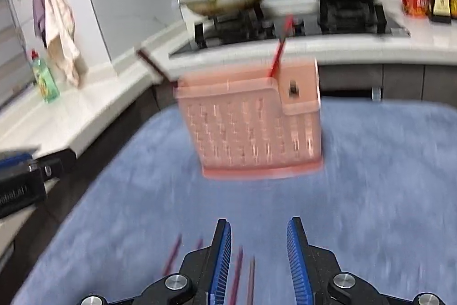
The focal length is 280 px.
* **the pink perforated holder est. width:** 6.9in
